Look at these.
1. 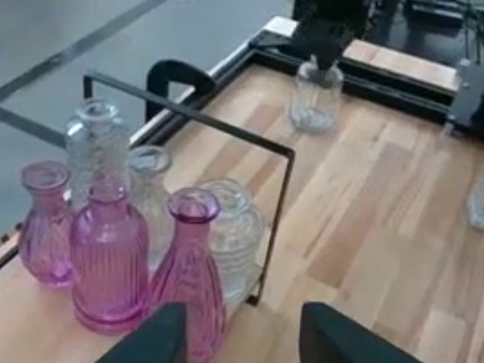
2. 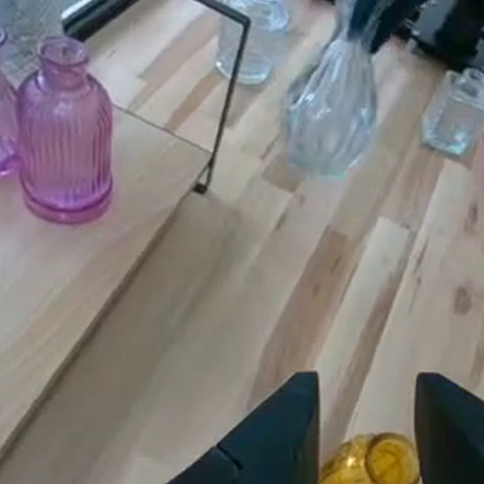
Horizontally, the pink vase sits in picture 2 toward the left.
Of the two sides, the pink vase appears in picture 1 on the left.
